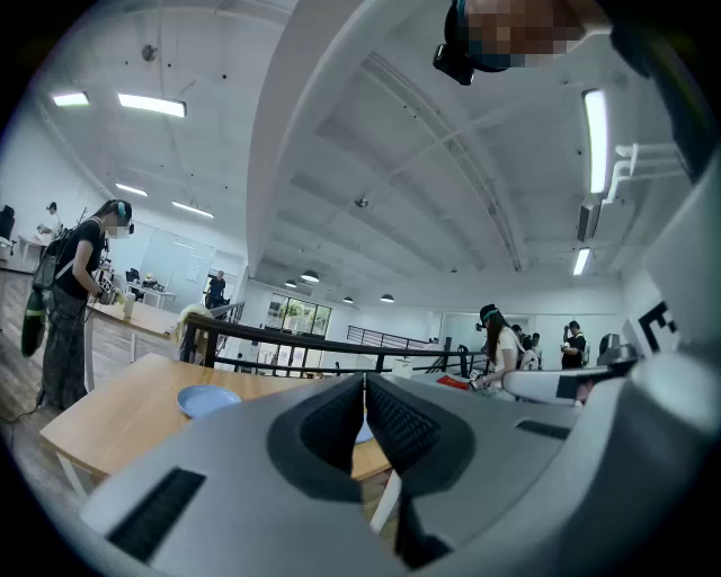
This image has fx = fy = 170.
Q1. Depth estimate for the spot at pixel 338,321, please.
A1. 6.92 meters

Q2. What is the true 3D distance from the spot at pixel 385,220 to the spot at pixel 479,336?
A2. 4.60 meters

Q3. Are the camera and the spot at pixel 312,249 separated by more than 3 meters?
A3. yes

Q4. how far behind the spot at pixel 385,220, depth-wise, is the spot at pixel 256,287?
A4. 2.33 meters

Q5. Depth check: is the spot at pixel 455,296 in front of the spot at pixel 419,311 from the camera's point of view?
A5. yes

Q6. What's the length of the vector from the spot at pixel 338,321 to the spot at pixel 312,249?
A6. 3.08 meters

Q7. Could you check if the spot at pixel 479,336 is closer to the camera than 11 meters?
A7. yes

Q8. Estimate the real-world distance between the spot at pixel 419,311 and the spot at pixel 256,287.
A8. 6.48 meters

